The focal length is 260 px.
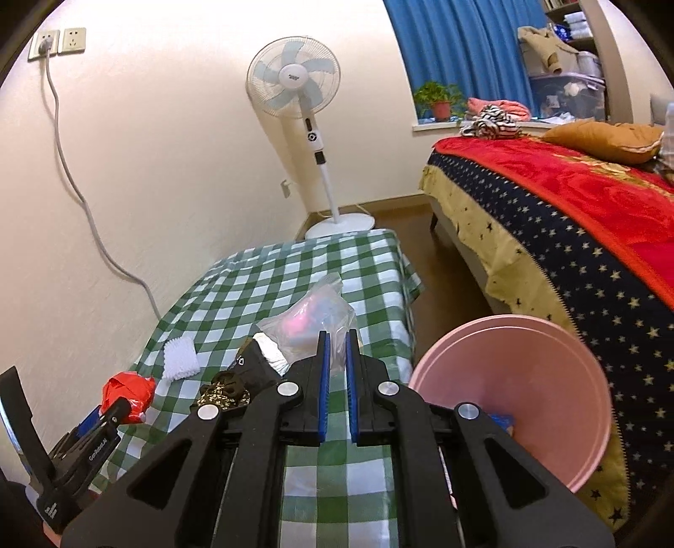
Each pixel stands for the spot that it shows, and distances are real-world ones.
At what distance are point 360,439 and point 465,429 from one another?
3.1 cm

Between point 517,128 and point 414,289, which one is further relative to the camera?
point 517,128

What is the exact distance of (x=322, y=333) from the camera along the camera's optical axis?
0.12m

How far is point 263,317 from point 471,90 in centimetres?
226.4

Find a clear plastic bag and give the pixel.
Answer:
(312, 321)

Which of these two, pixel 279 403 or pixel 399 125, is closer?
pixel 279 403

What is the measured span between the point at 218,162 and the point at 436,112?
1456 millimetres

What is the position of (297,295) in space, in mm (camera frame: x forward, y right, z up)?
(430, -65, -31)

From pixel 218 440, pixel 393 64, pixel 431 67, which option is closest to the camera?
pixel 218 440

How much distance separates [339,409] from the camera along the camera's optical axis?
23.7 centimetres

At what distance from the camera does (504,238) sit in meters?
0.41

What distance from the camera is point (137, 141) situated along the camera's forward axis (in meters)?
0.40

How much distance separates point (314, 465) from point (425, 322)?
0.68 metres

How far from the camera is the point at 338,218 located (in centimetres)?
140.6

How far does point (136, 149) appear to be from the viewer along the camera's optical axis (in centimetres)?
39.6

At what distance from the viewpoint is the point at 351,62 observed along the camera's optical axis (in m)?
1.07

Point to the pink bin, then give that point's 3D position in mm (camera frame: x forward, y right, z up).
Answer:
[518, 405], at (297, 288, -202)

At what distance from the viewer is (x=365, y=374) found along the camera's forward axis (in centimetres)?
9.0

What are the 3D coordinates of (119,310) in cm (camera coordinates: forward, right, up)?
(35.6, -40.7, -6.2)
